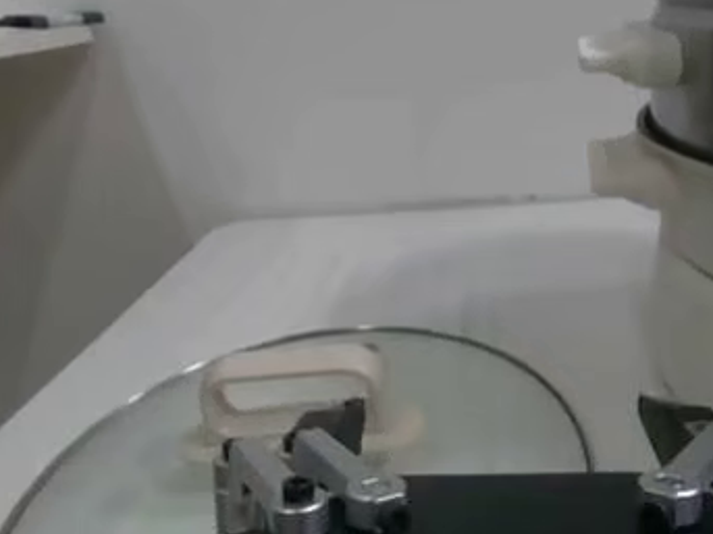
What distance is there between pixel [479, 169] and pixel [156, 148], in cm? 33.5 centimetres
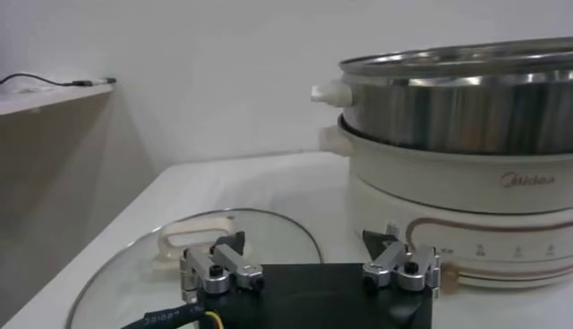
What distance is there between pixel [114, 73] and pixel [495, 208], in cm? 74.8 centimetres
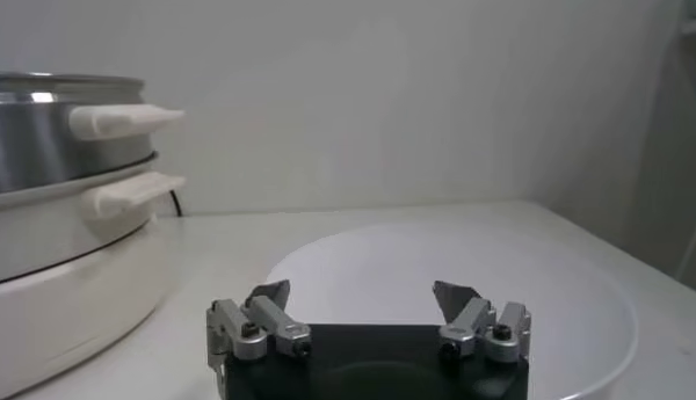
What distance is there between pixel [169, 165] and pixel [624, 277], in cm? 67.3 centimetres
